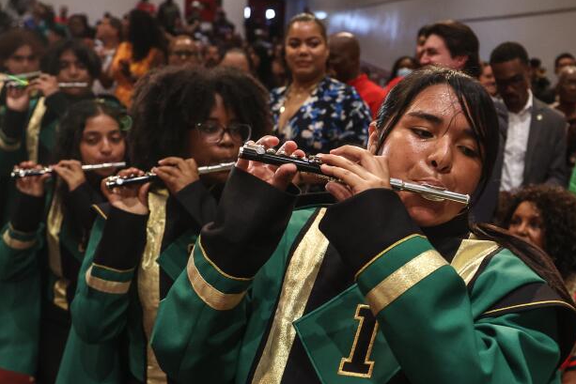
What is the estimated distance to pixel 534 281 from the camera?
1074 mm

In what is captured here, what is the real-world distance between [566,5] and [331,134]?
7.82 meters

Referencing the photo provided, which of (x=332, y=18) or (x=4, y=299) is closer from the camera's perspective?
(x=4, y=299)

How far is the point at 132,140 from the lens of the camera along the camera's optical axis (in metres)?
2.24

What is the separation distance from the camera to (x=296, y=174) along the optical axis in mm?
1168

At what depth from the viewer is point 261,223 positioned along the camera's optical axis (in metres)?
1.11

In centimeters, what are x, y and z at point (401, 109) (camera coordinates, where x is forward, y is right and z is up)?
(122, 20, 14)

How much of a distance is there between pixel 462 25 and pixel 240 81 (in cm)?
145

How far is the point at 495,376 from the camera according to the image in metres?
0.96

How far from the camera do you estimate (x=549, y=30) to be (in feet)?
32.8

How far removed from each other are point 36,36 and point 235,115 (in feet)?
12.5

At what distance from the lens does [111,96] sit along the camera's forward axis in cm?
307

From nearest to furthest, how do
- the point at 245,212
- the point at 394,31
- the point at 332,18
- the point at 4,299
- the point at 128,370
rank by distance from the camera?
the point at 245,212 → the point at 128,370 → the point at 4,299 → the point at 394,31 → the point at 332,18

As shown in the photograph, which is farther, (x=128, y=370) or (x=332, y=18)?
(x=332, y=18)

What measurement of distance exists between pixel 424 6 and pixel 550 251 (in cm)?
1229

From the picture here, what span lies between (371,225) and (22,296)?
2.19 metres

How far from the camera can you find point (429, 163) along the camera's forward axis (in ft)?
3.75

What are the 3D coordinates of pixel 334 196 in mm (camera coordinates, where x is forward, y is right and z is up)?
(1271, 84, -9)

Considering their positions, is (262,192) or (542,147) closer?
(262,192)

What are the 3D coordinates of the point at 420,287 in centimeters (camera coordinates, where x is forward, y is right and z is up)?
(94, 18, -13)

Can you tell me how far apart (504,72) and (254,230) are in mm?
3163

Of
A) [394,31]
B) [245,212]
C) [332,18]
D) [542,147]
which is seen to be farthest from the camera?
[332,18]

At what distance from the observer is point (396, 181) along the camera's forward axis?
111cm
